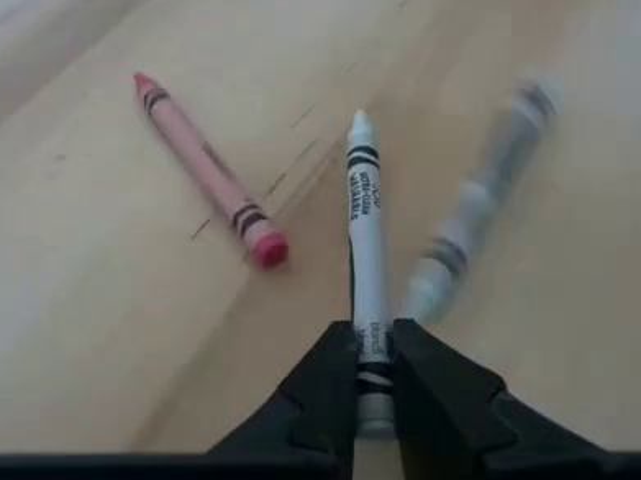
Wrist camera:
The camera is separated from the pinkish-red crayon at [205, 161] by 15.7 cm.
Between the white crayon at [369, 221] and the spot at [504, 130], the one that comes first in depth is the white crayon at [369, 221].
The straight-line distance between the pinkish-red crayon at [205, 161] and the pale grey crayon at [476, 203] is 7.8 cm.
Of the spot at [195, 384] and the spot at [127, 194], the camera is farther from the spot at [127, 194].
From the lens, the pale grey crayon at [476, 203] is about 14.2 cm away.
